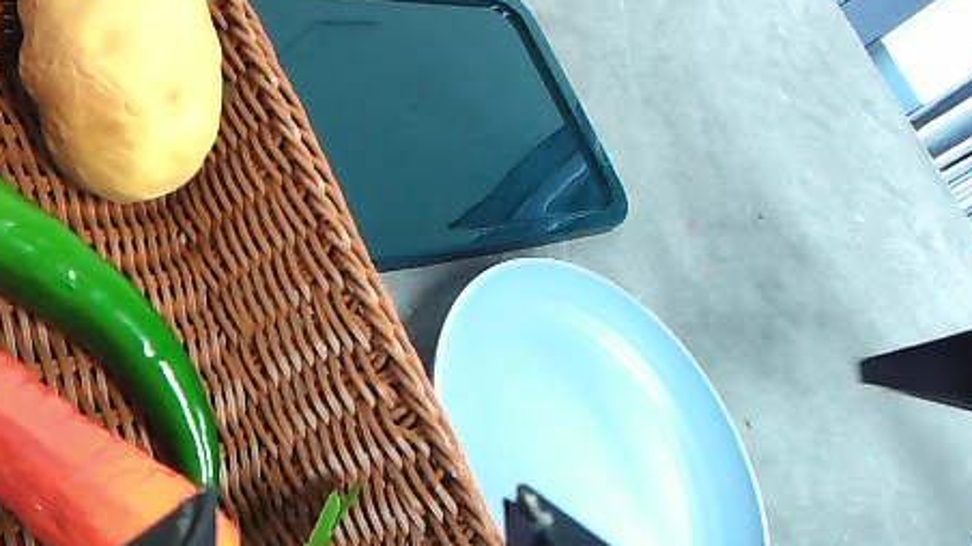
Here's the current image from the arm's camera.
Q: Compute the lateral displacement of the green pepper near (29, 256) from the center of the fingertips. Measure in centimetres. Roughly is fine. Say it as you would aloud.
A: Left ten centimetres
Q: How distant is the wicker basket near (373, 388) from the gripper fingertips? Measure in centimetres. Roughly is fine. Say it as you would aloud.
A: Nineteen centimetres
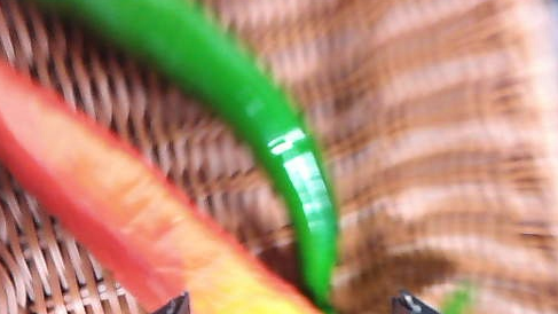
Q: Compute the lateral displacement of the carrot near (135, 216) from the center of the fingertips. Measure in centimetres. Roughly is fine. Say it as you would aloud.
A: Left four centimetres
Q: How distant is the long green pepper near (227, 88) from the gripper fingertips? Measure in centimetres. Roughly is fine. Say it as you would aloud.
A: Seven centimetres
